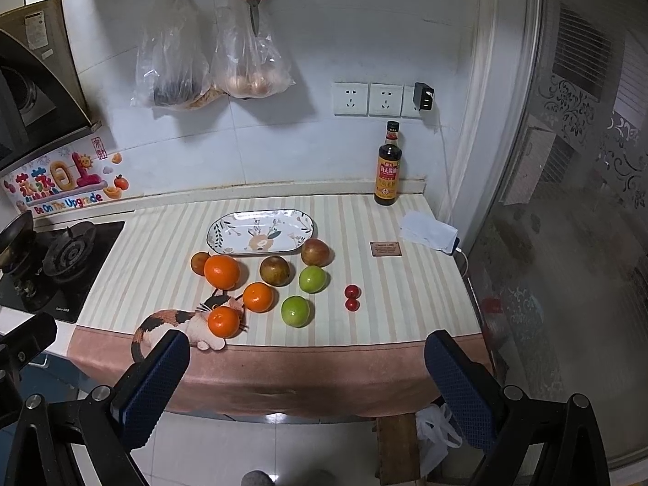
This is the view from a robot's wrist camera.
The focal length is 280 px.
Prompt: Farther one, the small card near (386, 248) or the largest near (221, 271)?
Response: The small card.

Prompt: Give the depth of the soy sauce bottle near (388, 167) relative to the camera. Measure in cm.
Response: 69 centimetres.

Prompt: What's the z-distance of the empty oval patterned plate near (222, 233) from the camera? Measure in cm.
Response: 72 centimetres.

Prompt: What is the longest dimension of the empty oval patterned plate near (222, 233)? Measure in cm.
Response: 28 centimetres.

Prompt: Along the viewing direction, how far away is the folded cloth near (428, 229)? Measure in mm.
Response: 683 millimetres.

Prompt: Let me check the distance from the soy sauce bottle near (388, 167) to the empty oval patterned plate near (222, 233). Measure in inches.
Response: 18 inches.

